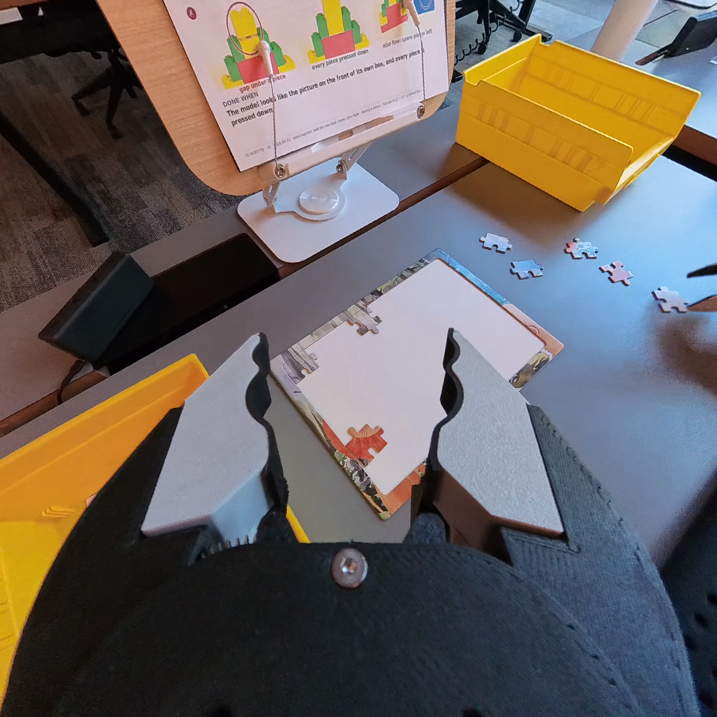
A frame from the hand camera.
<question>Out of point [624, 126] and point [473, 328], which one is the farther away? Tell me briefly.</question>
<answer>Point [624, 126].</answer>
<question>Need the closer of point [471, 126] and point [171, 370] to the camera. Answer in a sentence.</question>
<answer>Point [171, 370] sits closer.</answer>
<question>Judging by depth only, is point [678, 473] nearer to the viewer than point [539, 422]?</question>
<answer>no</answer>
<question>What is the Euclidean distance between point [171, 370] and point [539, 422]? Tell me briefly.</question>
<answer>Best guess: 26.3 centimeters.</answer>
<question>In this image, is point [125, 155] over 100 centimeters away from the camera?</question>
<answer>yes</answer>
